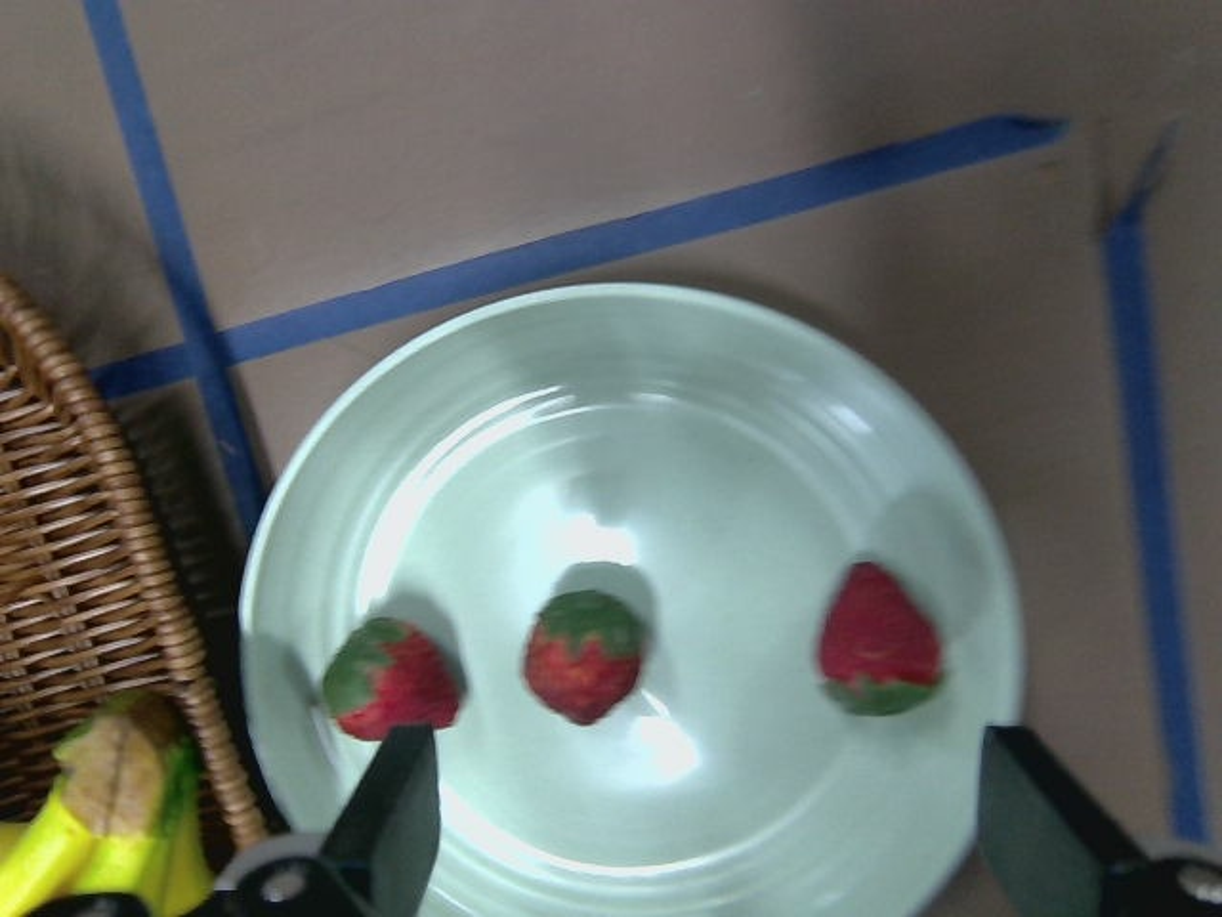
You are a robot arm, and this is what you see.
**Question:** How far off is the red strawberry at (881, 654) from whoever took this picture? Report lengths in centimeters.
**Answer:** 23.6 centimeters

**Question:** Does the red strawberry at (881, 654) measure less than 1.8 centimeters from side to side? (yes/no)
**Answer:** no

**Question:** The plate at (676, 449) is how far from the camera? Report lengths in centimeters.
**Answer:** 25.5 centimeters

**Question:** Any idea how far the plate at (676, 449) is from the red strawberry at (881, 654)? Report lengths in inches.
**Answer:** 3.1 inches

